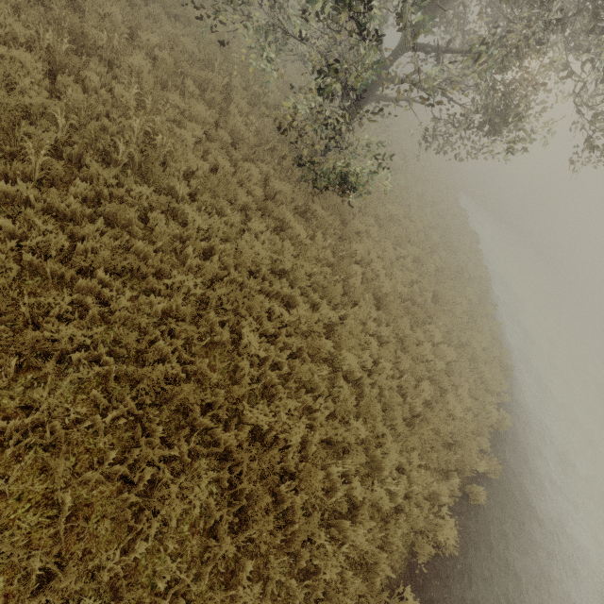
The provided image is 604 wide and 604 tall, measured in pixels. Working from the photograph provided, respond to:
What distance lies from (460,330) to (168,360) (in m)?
12.4

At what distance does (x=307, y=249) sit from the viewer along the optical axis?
8.38 metres

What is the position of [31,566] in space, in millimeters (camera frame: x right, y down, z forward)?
(-2585, 2530, 2887)

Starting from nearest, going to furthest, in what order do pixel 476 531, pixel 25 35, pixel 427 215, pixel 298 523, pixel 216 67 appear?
pixel 298 523, pixel 25 35, pixel 476 531, pixel 216 67, pixel 427 215

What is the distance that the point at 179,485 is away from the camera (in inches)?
159

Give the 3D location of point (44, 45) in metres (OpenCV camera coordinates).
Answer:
(-4.82, -4.80, 5.66)

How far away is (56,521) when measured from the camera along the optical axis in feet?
10.7

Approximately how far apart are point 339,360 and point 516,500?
8.21m

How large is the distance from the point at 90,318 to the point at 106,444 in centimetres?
175

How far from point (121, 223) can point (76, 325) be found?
2097 millimetres

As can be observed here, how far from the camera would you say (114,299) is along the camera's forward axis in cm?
446

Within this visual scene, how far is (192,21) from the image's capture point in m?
10.1

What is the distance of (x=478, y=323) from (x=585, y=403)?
1730 centimetres

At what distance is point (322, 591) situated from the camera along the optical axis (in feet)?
14.2

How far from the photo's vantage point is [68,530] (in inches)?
129

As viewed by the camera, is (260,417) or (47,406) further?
(260,417)

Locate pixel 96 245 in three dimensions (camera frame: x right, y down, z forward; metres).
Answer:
(-3.11, -0.85, 4.57)

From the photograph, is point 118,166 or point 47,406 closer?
point 47,406

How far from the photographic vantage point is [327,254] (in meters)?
8.77

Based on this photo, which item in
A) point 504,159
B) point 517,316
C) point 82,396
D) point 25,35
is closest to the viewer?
point 82,396

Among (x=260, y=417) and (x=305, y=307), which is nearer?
(x=260, y=417)

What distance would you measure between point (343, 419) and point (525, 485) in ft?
28.8

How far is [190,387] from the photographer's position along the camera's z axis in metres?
4.14
